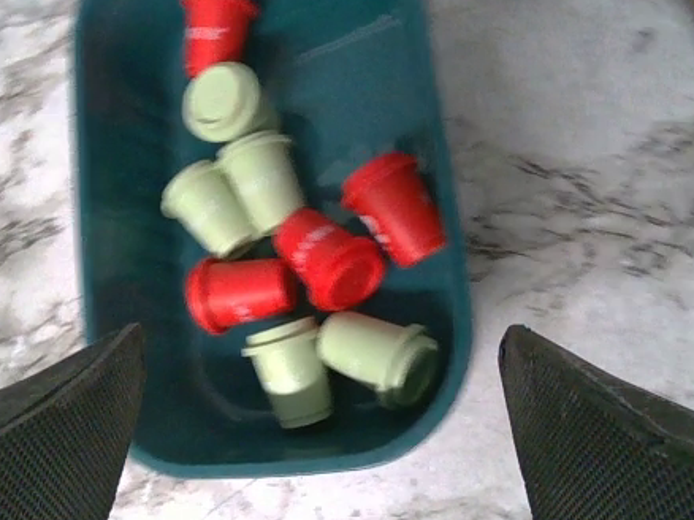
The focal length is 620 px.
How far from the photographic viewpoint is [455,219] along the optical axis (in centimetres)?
21.3

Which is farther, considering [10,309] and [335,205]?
[10,309]

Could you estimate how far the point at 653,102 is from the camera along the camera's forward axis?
0.257 metres

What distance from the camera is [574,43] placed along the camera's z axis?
0.271 meters

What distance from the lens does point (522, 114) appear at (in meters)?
0.275

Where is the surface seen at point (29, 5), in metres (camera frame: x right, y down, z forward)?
(-0.204, -0.163, 0.394)

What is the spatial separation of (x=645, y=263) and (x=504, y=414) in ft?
0.273

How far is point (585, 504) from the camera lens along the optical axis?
0.101m

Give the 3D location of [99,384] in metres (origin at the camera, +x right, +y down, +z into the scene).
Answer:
(-0.047, 0.024, 0.116)

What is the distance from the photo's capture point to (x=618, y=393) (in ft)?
0.333

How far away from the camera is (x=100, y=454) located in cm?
11.7

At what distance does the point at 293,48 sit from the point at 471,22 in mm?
88

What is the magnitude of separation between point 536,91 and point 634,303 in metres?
0.099

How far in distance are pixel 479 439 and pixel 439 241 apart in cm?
8.6

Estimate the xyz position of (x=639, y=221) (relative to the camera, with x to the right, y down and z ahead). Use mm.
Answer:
(118, -16, 253)

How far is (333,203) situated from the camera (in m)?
0.297

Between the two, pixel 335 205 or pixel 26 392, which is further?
pixel 335 205

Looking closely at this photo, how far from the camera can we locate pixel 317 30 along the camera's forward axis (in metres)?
0.312

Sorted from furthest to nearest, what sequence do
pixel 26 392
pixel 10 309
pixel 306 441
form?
pixel 10 309 > pixel 306 441 > pixel 26 392

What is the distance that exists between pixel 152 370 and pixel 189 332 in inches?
1.19

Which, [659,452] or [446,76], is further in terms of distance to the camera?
[446,76]

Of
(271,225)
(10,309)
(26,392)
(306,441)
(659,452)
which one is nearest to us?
(659,452)

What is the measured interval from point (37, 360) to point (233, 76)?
0.676 ft
